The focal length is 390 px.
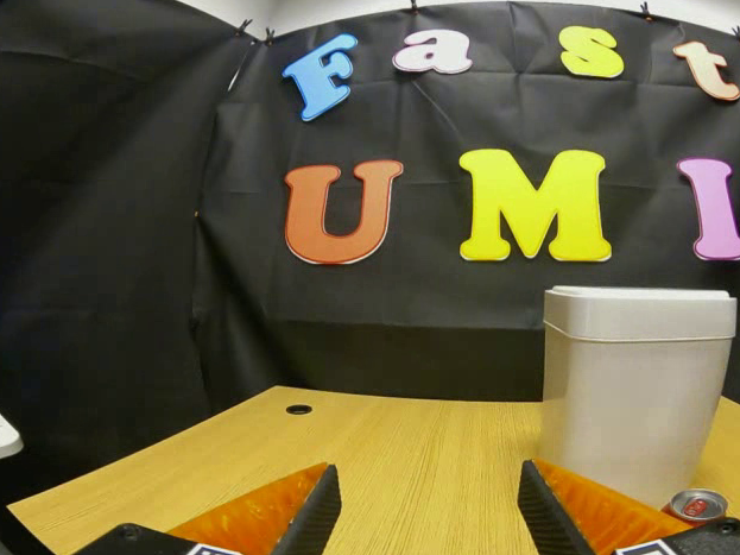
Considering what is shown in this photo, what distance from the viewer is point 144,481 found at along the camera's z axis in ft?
1.188

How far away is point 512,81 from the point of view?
80.7 cm

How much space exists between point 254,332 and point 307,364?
0.166 metres

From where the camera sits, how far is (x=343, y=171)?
2.878ft

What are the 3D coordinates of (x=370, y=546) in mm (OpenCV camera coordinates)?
(-14, 285, 276)

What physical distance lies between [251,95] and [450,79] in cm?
56.6

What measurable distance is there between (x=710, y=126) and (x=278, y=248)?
1.166m

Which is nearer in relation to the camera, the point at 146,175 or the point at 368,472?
the point at 368,472

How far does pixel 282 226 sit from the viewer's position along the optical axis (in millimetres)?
893

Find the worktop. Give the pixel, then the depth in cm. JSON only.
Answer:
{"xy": [416, 458], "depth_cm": 47.5}

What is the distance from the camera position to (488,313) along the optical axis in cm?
74.7

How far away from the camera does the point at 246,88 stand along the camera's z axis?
97.5cm

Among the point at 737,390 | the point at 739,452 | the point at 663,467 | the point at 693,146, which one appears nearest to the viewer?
the point at 663,467

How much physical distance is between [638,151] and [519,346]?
612 millimetres

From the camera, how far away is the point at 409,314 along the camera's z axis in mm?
790

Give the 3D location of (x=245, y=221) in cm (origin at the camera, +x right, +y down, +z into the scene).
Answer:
(-31.6, -16.2, 91.2)

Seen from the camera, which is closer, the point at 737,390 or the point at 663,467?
the point at 663,467

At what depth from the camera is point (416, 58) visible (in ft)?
2.855
